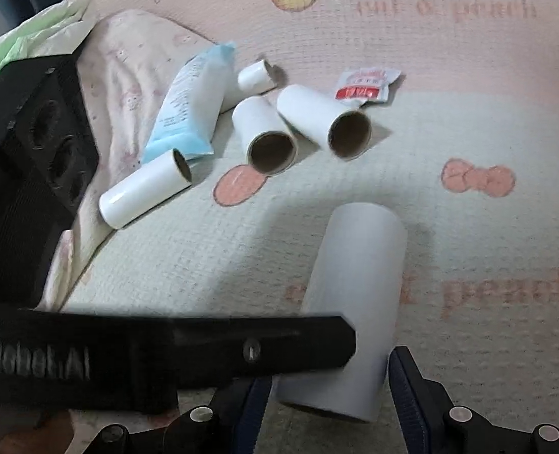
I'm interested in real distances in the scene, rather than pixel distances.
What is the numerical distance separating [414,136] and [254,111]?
0.14 m

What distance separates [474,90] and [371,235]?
0.821 feet

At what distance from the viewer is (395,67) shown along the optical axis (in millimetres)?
315

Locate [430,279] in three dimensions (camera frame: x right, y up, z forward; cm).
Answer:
(7.9, -2.6, 15.0)

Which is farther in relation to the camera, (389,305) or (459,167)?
(459,167)

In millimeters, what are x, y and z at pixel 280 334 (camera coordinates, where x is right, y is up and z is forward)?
(0, -28, 79)

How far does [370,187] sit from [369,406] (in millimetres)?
156

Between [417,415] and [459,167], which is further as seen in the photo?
[459,167]

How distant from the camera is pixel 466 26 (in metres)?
0.26

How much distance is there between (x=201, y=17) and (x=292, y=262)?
1.457 feet

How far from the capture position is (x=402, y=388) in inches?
3.28

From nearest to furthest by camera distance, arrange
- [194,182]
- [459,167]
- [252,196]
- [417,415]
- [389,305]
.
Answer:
1. [417,415]
2. [389,305]
3. [459,167]
4. [252,196]
5. [194,182]

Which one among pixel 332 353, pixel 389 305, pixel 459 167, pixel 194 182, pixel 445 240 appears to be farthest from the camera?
pixel 194 182

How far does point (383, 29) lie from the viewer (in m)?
0.31

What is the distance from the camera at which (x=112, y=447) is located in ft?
0.19

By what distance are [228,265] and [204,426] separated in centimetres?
15.0

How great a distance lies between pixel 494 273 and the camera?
0.449 feet

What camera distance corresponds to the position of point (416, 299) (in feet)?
0.48

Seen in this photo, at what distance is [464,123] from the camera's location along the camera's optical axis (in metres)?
0.23

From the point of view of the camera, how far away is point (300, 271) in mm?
188

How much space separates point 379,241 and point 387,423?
0.08 meters

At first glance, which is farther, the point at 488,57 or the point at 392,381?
the point at 488,57

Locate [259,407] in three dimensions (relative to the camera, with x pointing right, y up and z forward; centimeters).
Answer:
(-0.8, -5.4, 8.5)
